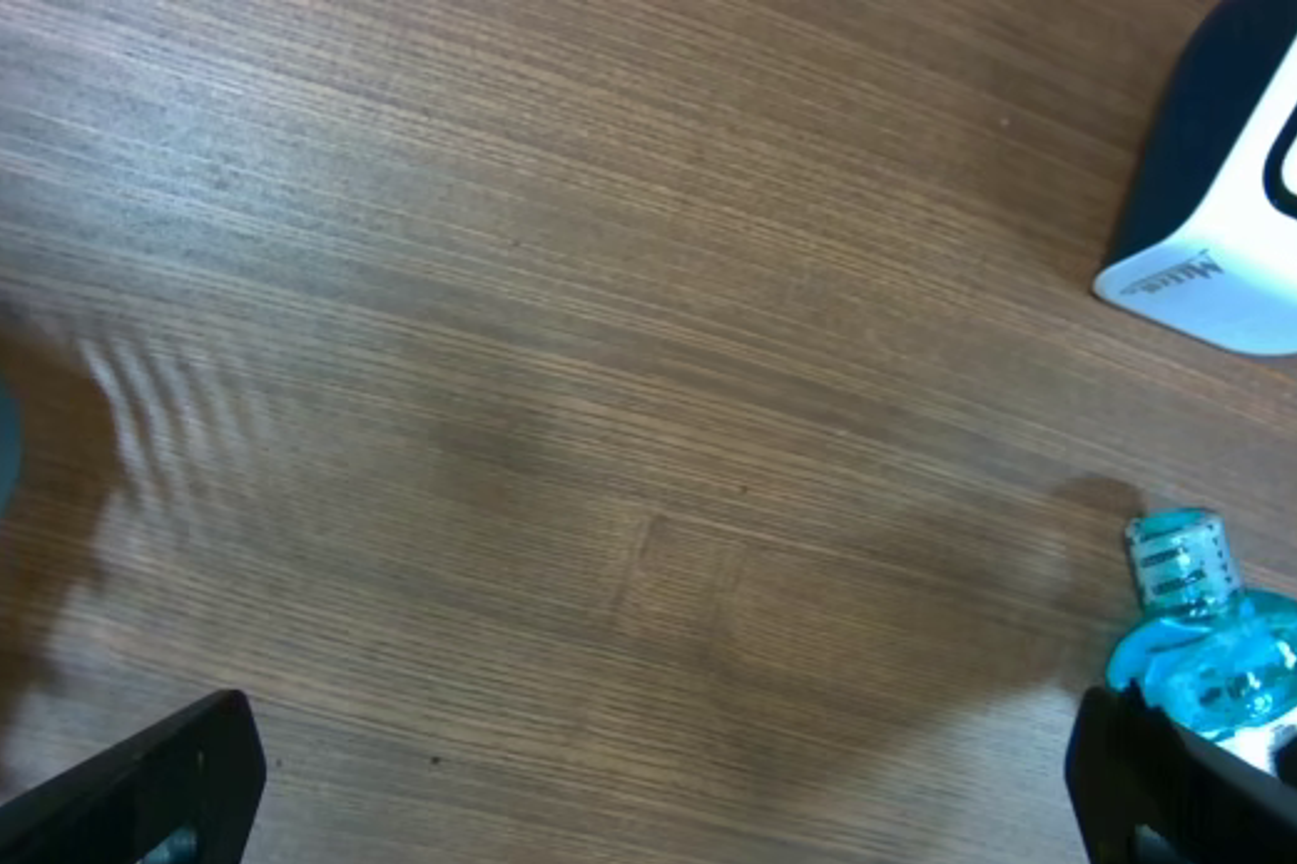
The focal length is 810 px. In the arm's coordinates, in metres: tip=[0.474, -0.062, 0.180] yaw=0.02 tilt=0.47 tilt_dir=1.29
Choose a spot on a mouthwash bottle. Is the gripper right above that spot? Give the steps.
Mouthwash bottle: pixel (1223, 651)
Going straight down, the gripper lands at: (583, 538)
Gap right in the picture ≈ 0.224 m
Gap up in the picture ≈ -0.037 m
Picture right, in the arm's axes = (cos(yaw), sin(yaw)) = (cos(0.02), sin(0.02)) = (1.000, 0.020)
Picture up, in the arm's axes = (-sin(yaw), cos(yaw)) = (-0.020, 1.000)
Move = gap right × picture right + gap up × picture up = 0.224 × (1.000, 0.020) + (-0.037) × (-0.020, 1.000) = (0.225, -0.033) m
New position = tip + move = (0.474, -0.062) + (0.225, -0.033) = (0.699, -0.095) m
Length of the move = √(0.225² + (-0.033)²) = 0.227 m
Lined up (within 0.02 m)? 0.227 ≥ 0.02, so no
